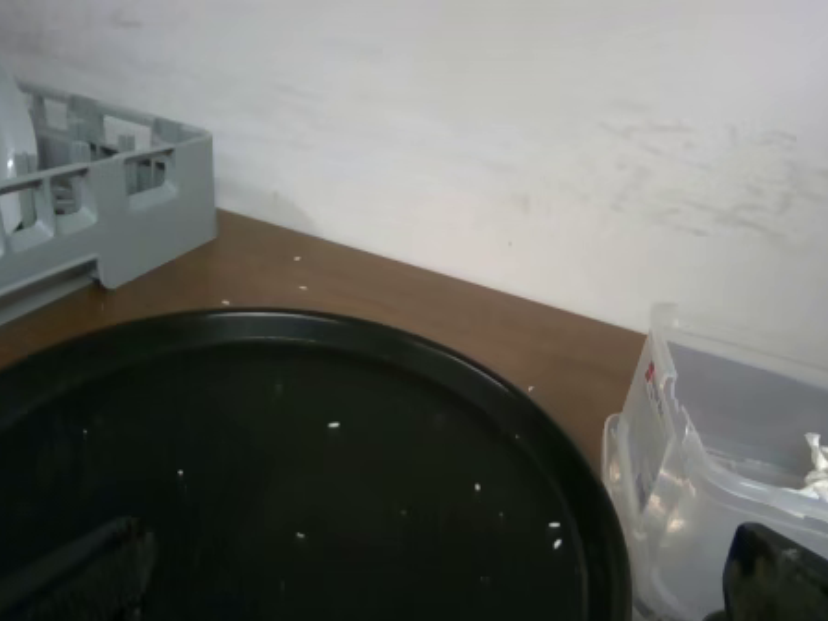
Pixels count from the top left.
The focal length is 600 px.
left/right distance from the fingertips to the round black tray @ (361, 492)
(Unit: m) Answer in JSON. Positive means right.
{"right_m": -0.043}
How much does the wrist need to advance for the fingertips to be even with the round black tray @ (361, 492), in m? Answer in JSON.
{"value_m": 0.196}
